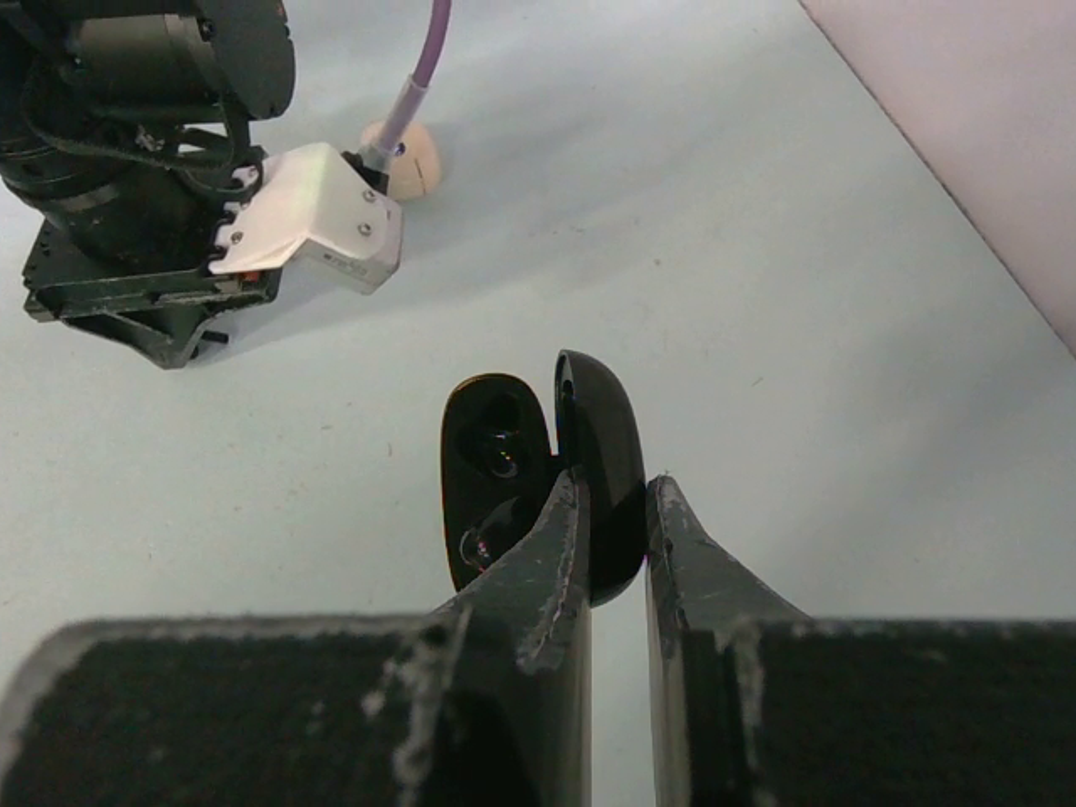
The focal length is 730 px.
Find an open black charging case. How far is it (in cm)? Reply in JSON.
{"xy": [597, 441], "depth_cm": 14.6}
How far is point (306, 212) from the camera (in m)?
0.295
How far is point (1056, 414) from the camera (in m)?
0.524
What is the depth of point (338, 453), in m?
0.409
